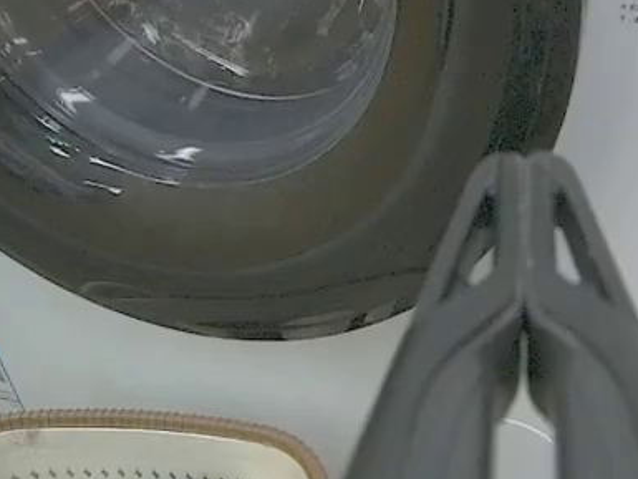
Which is nearer to us in this shot, the spot at [502, 140] or the spot at [252, 62]?

the spot at [502, 140]

Camera-wise, the spot at [153, 169] or the spot at [70, 435], which is closer?

the spot at [153, 169]

How far back from the lens is the spot at [141, 277]? Round it. Spell it out.

fifty-eight centimetres

Which one is farther, camera-wise: the spot at [390, 184] or the spot at [224, 249]?

the spot at [224, 249]

